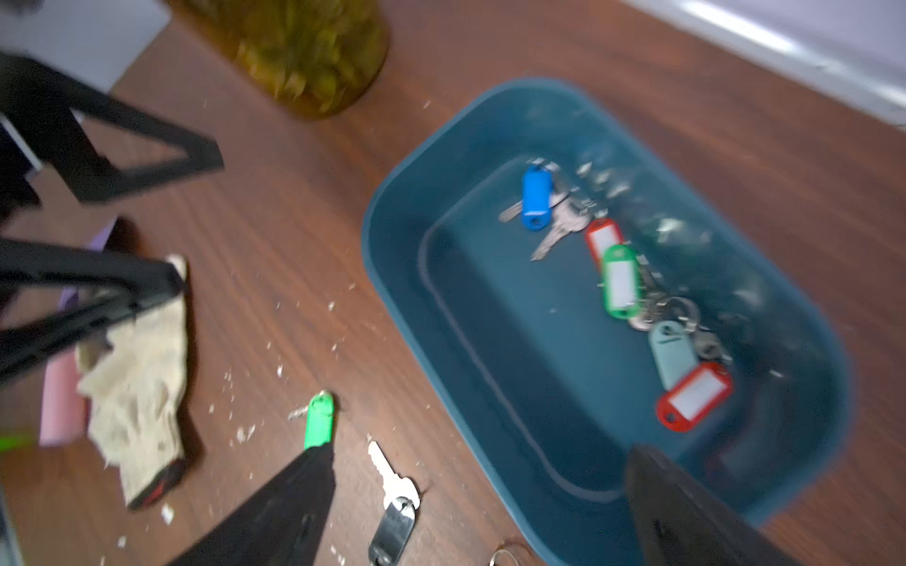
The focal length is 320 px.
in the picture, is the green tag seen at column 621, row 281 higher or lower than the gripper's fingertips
Higher
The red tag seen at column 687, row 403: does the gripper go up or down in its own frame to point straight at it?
Down
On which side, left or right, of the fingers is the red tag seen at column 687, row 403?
Right
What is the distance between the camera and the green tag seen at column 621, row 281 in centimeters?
Approx. 21.3 cm
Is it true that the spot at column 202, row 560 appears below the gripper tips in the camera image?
Yes
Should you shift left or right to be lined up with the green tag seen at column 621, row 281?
Right
